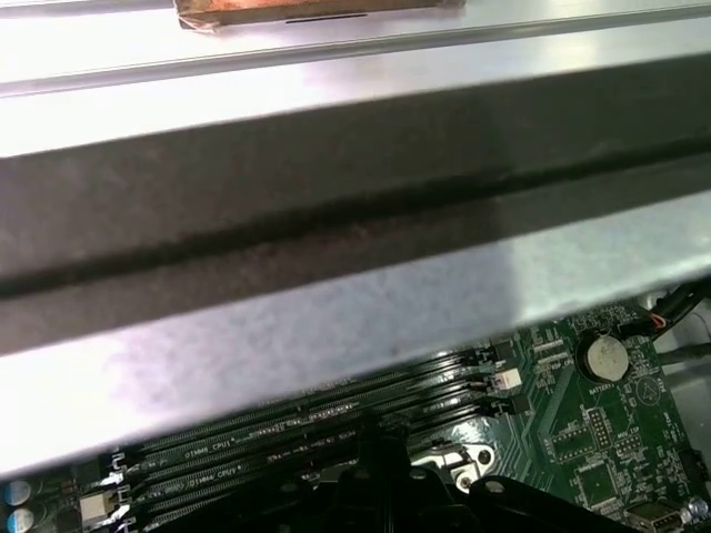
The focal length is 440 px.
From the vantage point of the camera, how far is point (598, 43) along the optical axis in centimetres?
26.1

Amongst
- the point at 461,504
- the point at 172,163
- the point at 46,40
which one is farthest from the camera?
the point at 46,40

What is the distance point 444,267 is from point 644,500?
8.61 inches

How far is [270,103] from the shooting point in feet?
0.72

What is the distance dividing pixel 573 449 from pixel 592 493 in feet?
0.06

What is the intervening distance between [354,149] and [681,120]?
0.092ft

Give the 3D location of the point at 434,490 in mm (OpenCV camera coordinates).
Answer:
(17, 47, 93)

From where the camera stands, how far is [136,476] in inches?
6.01

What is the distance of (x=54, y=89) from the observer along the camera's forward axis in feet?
0.67

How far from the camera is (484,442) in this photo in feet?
0.59

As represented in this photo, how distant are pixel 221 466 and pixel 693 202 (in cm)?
16.6

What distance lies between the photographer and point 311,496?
88 mm

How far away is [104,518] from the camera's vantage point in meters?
0.14

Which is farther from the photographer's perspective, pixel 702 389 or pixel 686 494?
pixel 702 389

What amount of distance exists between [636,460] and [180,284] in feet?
0.74

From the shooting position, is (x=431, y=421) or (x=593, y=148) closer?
(x=593, y=148)

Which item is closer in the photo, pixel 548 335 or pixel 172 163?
pixel 172 163

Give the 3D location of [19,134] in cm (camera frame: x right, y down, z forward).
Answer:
(-15.1, -6.2, 19.7)

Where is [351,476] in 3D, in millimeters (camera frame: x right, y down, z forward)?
(-1, 46, 99)

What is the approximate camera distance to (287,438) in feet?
0.55

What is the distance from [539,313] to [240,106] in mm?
215

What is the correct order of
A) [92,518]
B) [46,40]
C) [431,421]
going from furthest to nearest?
[46,40], [431,421], [92,518]

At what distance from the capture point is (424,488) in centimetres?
9.5
